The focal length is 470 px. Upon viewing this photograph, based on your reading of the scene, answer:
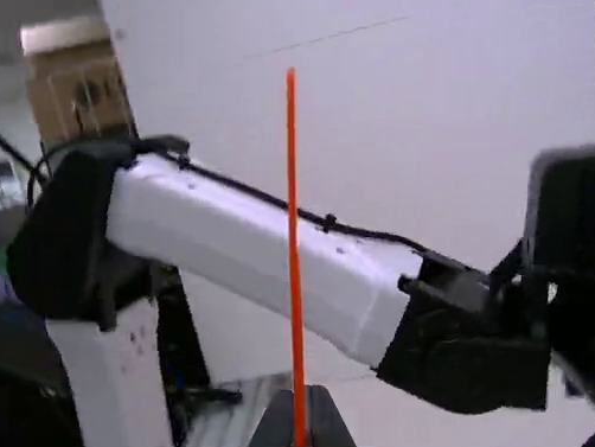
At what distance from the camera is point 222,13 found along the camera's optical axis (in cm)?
76.7

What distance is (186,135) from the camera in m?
0.80

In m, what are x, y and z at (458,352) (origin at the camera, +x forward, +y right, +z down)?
(0.222, 0.078, 0.063)

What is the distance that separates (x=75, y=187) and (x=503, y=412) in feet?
2.19

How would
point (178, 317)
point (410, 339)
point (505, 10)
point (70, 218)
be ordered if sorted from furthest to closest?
point (178, 317) > point (505, 10) > point (70, 218) > point (410, 339)

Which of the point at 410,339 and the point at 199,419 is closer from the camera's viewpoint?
the point at 410,339

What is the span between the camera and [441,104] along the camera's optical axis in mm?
768

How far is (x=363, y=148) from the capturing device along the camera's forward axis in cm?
78.7

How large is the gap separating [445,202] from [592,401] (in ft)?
2.02

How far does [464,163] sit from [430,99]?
0.394 ft

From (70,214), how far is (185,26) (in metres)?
0.58

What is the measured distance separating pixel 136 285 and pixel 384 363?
189 mm

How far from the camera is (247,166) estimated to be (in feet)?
2.64

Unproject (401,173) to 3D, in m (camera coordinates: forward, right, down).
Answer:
(0.790, 0.175, -0.084)

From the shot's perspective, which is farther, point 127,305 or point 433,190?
point 433,190

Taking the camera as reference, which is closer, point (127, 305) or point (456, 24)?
point (127, 305)

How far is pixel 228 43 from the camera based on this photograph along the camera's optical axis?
774 mm

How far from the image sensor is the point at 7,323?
92.0 centimetres

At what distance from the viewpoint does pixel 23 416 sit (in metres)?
1.26

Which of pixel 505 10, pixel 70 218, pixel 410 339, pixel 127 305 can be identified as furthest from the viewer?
pixel 505 10

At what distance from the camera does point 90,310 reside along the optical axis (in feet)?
1.00

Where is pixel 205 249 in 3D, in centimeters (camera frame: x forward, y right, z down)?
(26.9, -5.3, 1.5)

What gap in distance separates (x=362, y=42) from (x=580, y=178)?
620mm
